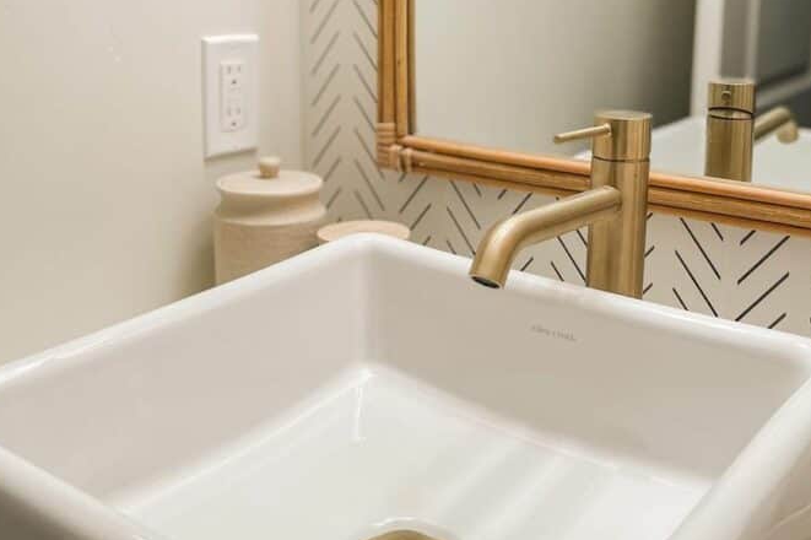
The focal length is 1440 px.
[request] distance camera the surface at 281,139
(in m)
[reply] 1.41 metres
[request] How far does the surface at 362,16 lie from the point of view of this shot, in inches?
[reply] 54 inches
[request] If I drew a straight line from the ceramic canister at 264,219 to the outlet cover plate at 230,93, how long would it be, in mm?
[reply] 158 millimetres
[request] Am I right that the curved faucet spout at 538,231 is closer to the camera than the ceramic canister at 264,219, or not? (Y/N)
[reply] Y
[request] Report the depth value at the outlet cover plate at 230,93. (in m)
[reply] 1.34 metres
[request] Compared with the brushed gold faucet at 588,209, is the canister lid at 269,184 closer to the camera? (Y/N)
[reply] N
